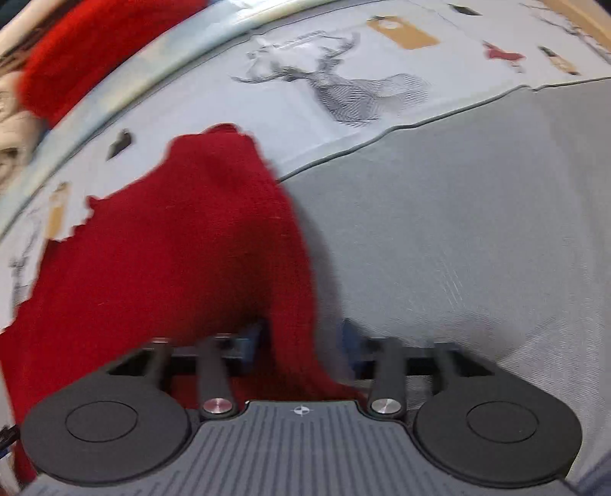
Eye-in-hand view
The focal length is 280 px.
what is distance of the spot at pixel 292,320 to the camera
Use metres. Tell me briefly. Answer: I'd estimate 0.133 meters.
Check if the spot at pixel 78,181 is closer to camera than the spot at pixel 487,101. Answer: No
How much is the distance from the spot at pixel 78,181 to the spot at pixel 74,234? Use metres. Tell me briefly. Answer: Estimated: 0.220 meters.
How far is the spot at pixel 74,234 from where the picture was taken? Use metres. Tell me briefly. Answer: 0.225 meters from the camera.
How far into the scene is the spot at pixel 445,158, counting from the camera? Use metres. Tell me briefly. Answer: 0.209 meters or so.
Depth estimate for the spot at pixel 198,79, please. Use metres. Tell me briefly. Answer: 0.359 meters from the camera.
